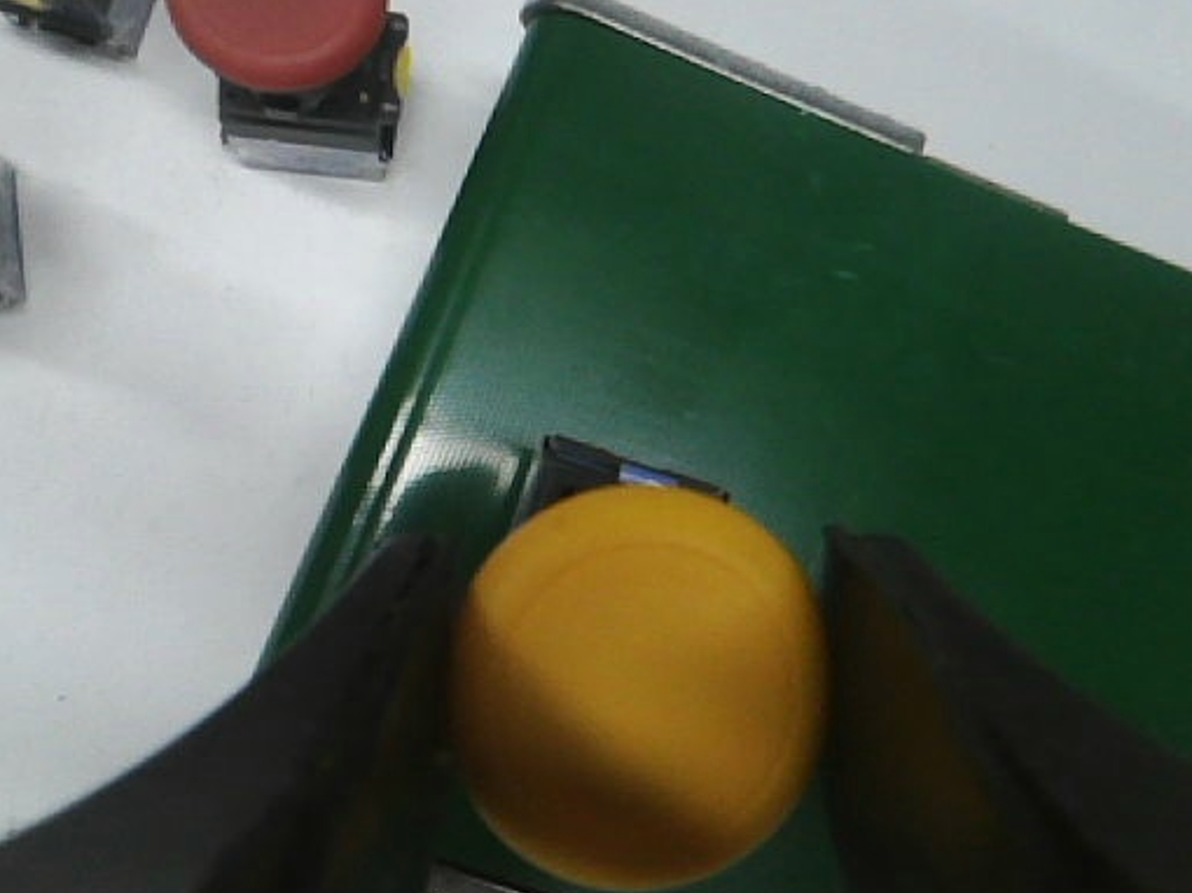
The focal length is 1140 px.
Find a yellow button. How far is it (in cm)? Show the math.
Position in the image: (641, 653)
Endpoints: (625, 889), (652, 490)
Apparent span = √((652 − 625)² + (889 − 490)²) = 400 px
True span ≈ 3.8 cm
Depth = focal length × true span / apparent span = 1140 × 3.8 / 400 = 10.8 cm
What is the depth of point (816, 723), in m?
0.115
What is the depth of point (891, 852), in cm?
10.1
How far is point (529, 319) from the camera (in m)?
0.205
